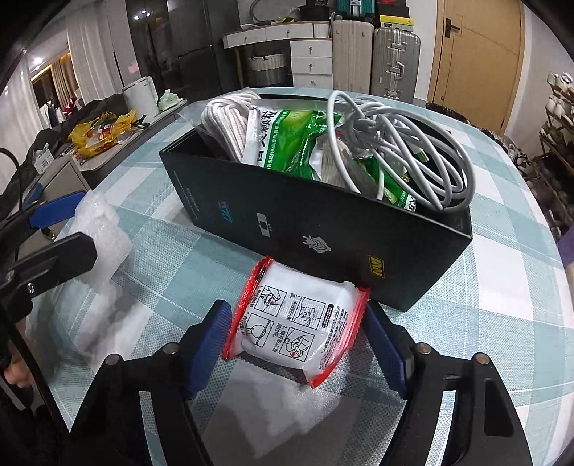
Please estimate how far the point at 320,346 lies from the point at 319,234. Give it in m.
about 0.05 metres
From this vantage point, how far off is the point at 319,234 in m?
about 0.11 metres
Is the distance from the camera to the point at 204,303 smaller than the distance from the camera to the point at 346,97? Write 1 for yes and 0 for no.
0
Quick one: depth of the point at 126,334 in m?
about 0.12 metres
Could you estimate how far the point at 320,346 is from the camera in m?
about 0.09 metres
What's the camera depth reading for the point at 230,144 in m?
about 0.13 metres
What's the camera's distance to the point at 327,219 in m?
about 0.10 metres
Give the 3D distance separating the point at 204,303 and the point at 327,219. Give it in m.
about 0.10 metres
